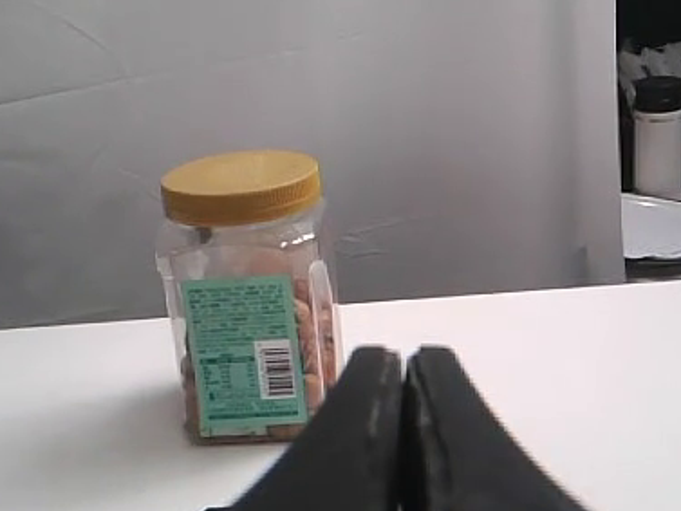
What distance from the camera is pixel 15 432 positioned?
0.601 meters

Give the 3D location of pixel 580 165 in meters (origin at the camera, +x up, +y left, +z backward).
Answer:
(0.096, -0.257, -0.935)

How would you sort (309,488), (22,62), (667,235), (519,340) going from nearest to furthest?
(309,488) < (519,340) < (22,62) < (667,235)

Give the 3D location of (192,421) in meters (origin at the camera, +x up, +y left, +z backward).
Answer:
(-0.103, 0.091, -0.567)

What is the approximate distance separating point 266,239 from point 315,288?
47 millimetres

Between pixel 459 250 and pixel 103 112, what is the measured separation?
41.3 centimetres

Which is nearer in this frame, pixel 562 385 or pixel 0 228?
pixel 562 385

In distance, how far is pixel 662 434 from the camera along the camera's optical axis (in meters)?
0.534

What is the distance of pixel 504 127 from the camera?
934mm

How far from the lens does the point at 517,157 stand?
94.4cm

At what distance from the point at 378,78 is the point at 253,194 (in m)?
0.444

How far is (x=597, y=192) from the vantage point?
942 millimetres

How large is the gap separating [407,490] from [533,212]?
88.5 centimetres

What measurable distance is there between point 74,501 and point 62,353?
0.202 m

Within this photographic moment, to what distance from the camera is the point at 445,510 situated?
0.079 m

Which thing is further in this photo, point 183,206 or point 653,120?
point 653,120

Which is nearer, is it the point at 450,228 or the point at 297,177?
the point at 297,177

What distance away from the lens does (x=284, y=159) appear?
1.924 ft

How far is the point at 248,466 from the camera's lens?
21.23 inches

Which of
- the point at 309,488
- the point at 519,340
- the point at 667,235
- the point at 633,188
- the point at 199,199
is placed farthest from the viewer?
the point at 633,188

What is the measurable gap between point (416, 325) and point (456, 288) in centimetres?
31.6

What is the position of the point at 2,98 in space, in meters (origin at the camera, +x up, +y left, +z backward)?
(0.167, 0.355, -0.959)

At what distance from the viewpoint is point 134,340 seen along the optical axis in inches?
28.16
